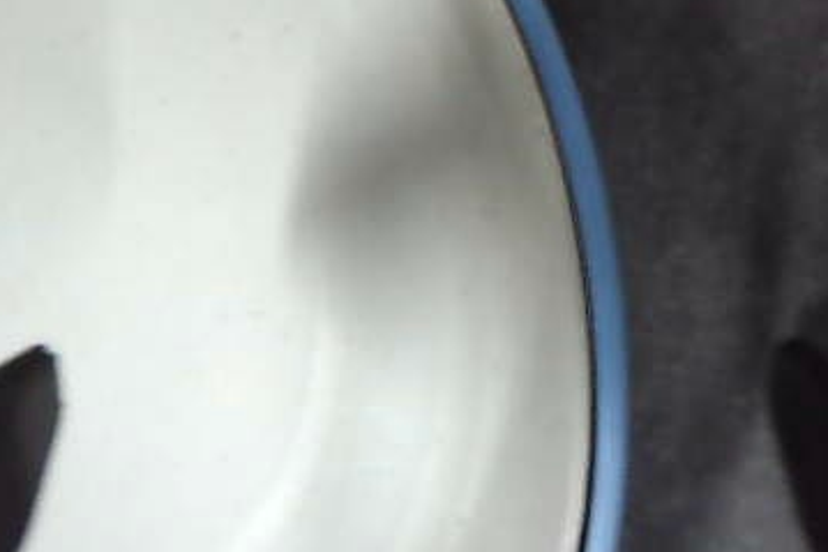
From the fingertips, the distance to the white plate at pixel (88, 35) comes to eight centimetres.
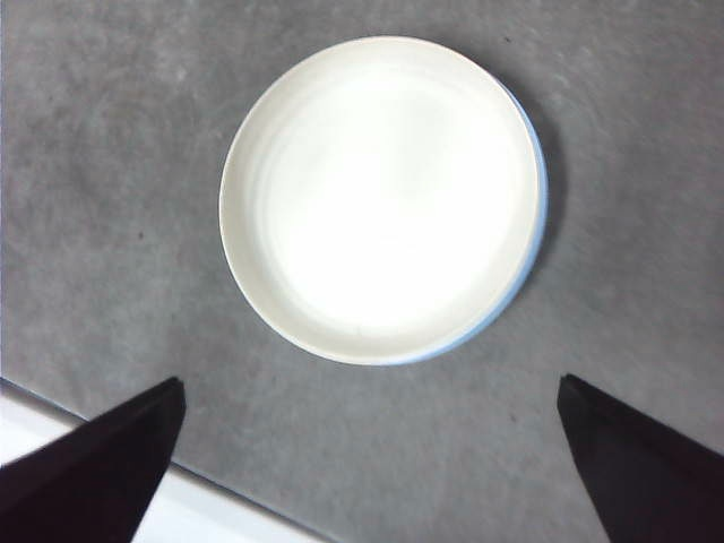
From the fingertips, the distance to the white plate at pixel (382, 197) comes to twenty-four centimetres.
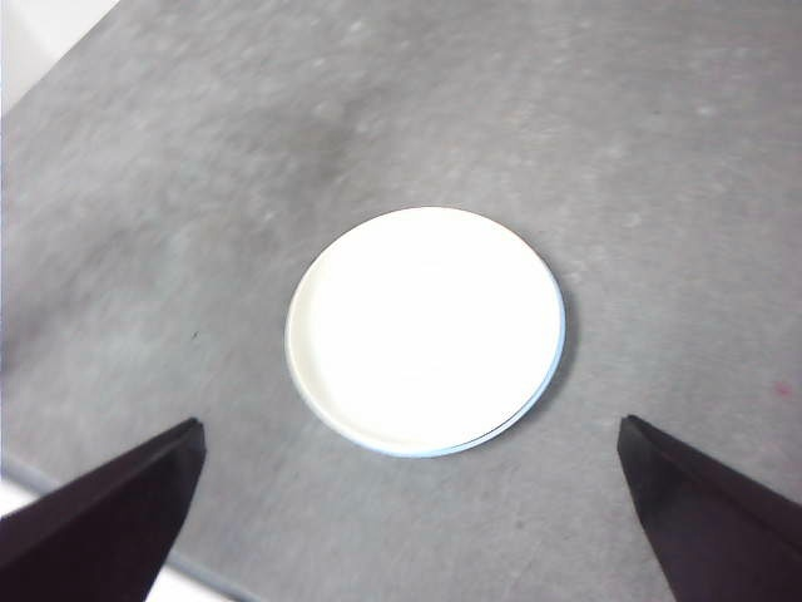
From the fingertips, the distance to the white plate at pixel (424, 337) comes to thirty-three centimetres.
